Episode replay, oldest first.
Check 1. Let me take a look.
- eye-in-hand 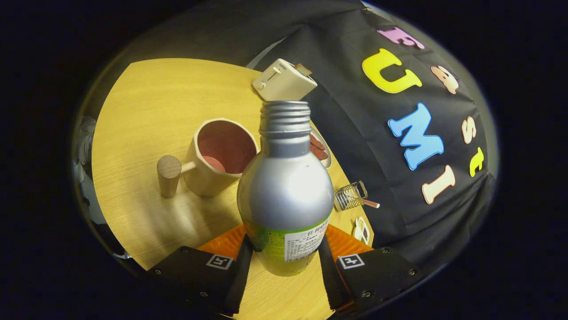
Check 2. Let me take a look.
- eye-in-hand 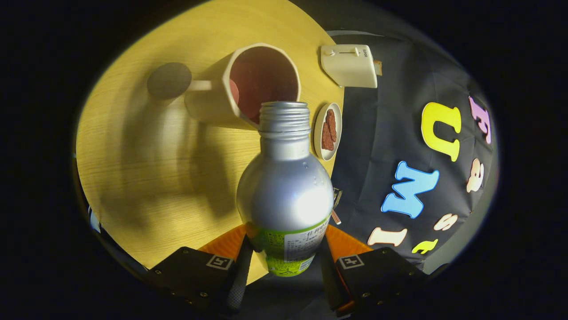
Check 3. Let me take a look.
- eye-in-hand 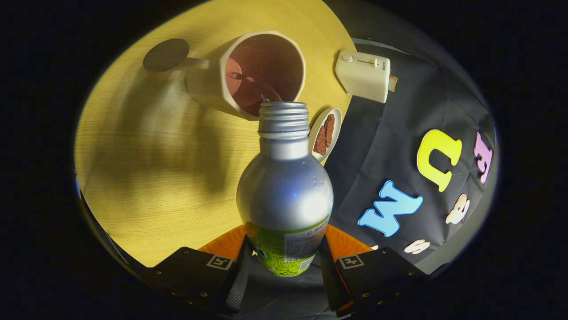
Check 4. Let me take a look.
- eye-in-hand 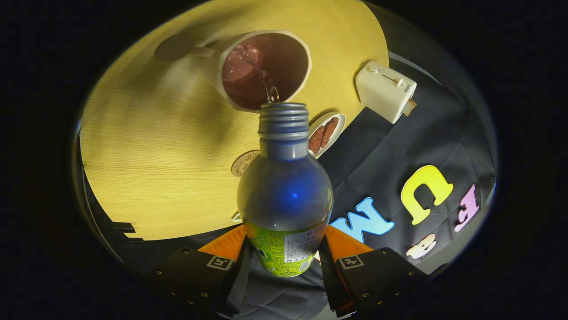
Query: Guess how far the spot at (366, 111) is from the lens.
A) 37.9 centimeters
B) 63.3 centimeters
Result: B
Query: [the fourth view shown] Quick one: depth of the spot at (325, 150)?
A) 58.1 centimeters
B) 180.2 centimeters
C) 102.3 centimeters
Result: A
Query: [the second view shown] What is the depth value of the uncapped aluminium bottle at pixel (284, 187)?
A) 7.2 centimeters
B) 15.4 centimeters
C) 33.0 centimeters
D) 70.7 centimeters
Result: A
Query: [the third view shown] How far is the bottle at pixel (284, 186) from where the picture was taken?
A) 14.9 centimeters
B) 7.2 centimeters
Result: B
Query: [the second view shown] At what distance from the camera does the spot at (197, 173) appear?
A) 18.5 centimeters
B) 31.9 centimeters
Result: A
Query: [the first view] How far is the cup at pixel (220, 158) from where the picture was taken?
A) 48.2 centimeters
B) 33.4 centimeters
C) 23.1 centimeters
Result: C
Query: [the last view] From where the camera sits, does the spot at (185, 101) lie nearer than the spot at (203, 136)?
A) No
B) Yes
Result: B
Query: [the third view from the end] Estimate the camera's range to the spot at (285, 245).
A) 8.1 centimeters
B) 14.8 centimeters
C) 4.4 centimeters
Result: A
